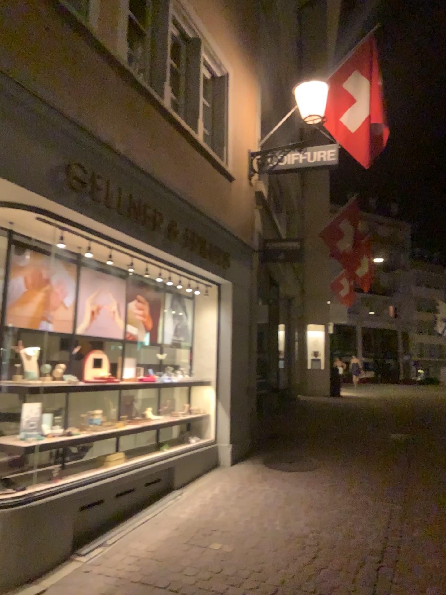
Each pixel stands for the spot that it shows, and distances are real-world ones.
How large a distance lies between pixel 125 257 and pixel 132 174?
774mm

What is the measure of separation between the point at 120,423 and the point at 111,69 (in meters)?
3.15

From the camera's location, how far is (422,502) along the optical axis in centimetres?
462

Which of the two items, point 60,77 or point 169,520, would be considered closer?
point 60,77

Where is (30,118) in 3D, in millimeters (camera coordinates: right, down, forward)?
(-1228, -1104, 3199)

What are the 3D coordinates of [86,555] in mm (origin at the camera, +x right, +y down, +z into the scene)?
(-973, 1889, 3572)

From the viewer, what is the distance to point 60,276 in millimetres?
4238

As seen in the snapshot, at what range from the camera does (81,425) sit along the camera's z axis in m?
4.33

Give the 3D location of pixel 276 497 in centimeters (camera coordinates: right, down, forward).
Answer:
(52, 197, 477)

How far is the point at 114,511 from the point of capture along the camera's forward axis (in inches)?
167

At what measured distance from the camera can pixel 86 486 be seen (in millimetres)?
3818

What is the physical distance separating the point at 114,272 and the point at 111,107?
160 cm

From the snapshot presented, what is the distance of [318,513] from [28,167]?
11.9 ft

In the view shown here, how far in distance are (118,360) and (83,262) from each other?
1049 millimetres

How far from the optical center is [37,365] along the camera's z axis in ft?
12.6

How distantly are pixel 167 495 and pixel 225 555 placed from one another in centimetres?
146

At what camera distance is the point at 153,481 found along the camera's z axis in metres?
4.81

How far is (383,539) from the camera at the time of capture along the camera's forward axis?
3.85 metres

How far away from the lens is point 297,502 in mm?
4656
